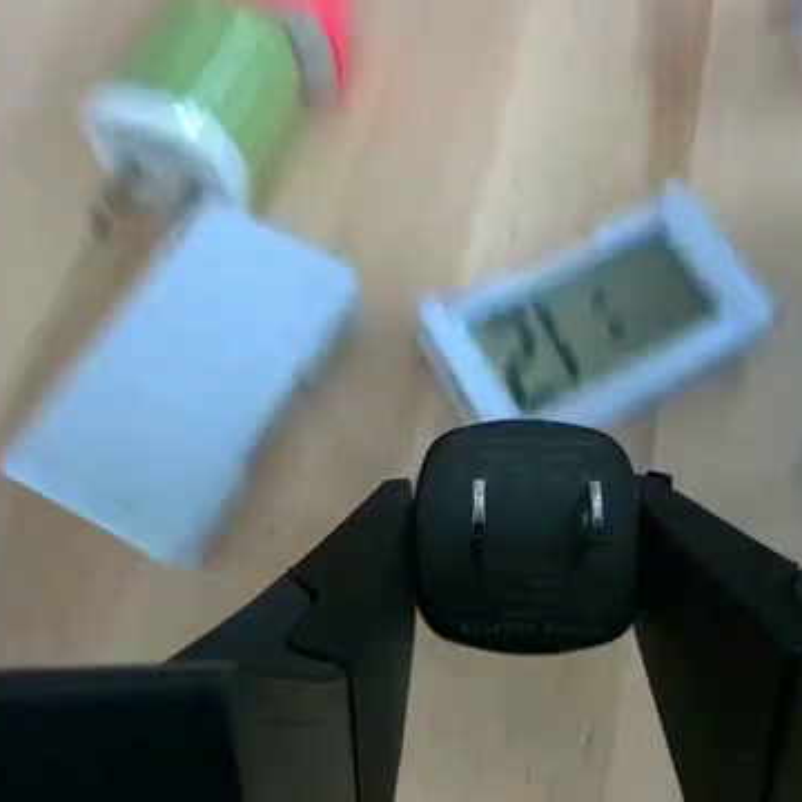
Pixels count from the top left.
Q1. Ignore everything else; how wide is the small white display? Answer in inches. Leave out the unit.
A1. 1.3

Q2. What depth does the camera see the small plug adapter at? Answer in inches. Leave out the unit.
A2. 3.5

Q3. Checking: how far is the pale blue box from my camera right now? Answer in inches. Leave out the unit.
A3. 5.0

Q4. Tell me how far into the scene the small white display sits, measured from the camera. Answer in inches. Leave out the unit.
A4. 5.5

